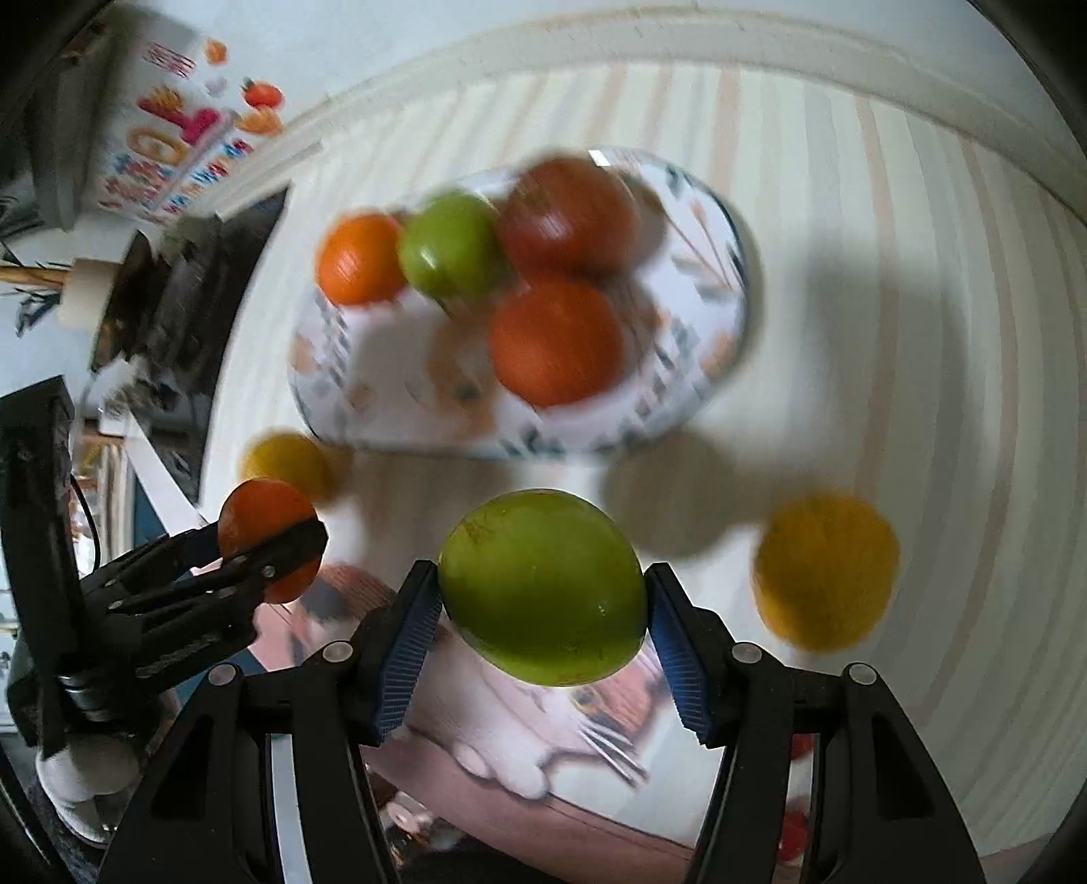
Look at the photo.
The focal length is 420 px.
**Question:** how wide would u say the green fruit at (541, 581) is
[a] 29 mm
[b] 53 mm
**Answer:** b

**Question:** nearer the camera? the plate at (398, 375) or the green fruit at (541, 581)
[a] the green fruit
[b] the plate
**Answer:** a

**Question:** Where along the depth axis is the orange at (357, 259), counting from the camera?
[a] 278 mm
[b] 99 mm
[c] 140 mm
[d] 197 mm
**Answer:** d

